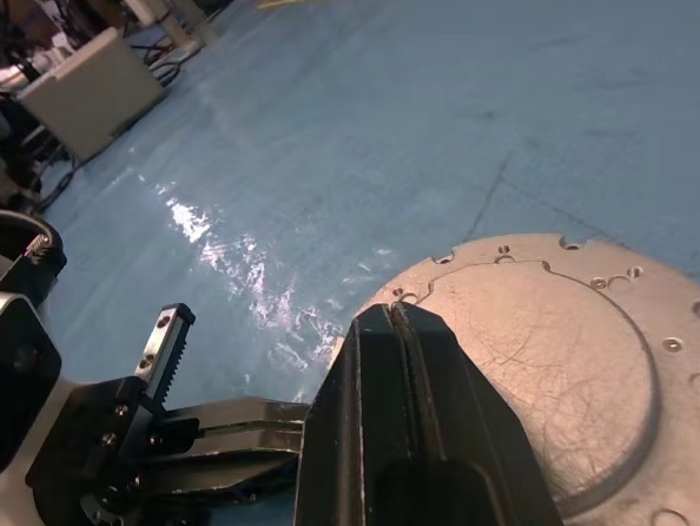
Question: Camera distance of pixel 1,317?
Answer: 0.133 m

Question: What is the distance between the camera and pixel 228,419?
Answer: 0.156 m

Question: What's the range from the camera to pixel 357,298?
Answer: 0.215 m

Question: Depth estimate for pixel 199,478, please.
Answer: 0.149 m

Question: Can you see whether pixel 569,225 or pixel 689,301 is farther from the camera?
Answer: pixel 569,225

